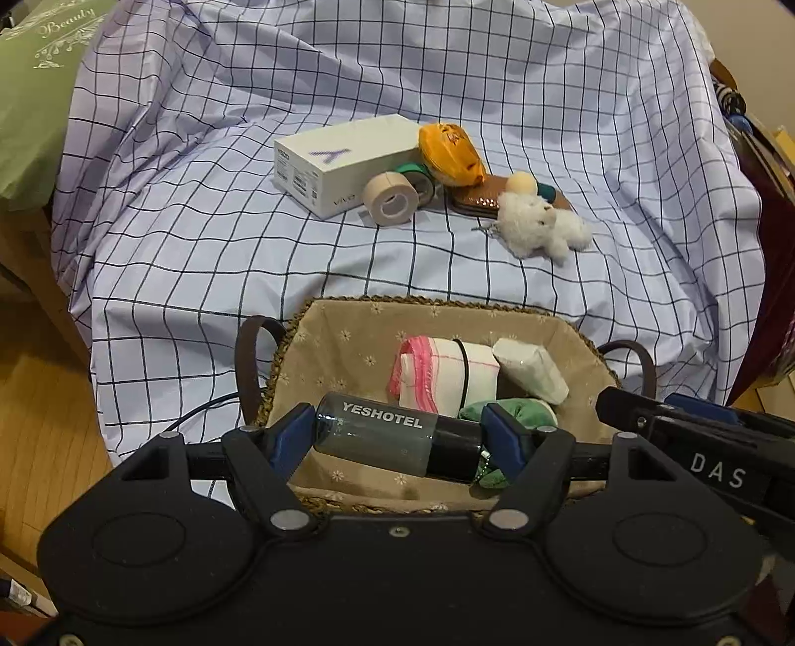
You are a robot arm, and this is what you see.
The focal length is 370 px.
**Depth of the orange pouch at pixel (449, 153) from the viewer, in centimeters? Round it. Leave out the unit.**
33

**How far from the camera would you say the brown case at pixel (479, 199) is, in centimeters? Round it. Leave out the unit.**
37

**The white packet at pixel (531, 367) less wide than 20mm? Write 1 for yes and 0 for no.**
0

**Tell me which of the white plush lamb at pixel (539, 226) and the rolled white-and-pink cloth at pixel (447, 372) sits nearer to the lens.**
rolled white-and-pink cloth

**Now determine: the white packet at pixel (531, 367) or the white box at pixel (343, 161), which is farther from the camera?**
white box

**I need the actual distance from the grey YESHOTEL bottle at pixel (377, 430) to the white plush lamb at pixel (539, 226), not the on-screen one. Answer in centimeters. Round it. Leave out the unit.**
26

